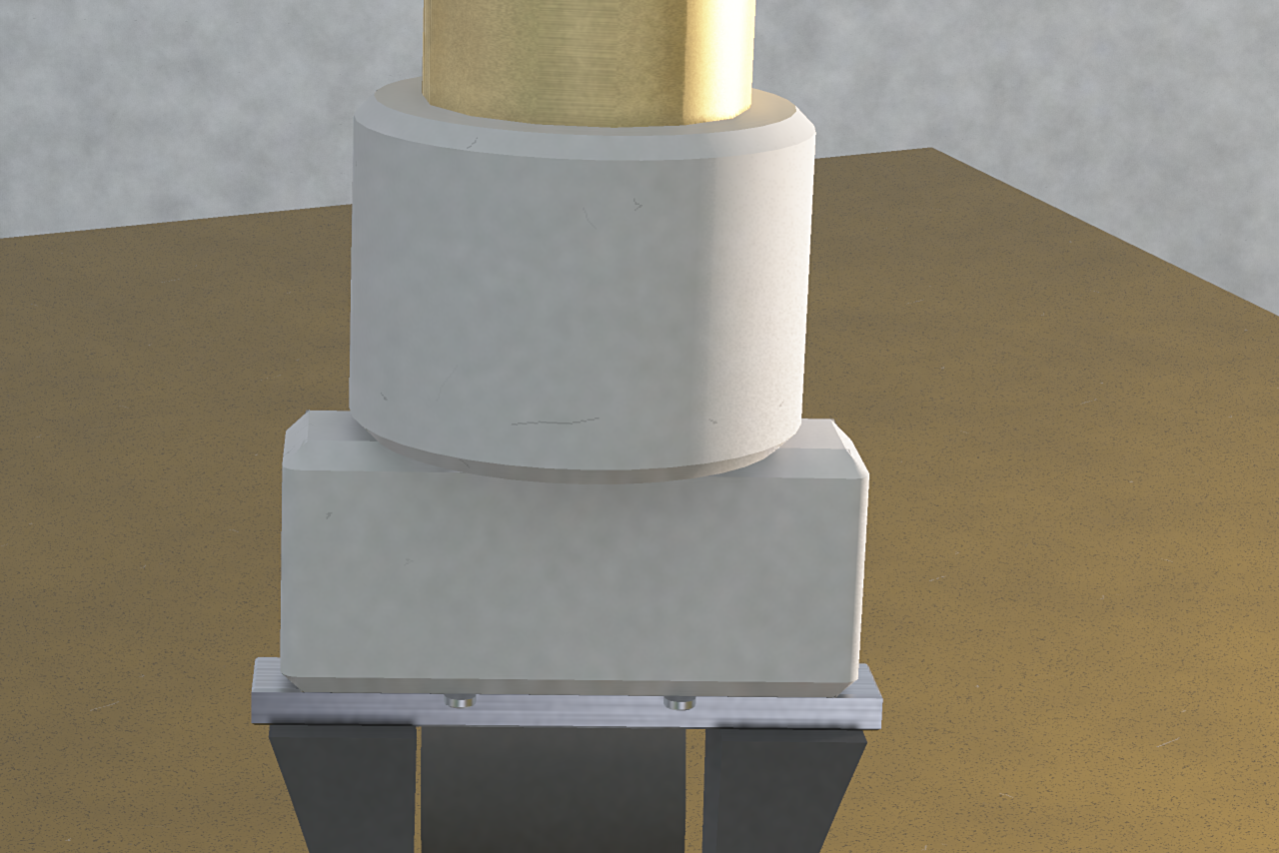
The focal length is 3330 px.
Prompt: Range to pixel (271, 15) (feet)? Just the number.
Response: 12.9

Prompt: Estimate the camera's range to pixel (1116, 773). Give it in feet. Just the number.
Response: 4.0

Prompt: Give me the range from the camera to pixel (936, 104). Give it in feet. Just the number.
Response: 12.9

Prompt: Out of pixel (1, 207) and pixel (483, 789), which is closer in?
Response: pixel (483, 789)

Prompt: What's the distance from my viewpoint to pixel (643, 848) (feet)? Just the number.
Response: 2.9

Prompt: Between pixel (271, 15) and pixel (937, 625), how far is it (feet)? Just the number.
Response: 8.9

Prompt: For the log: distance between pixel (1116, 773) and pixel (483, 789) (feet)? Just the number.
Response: 1.3

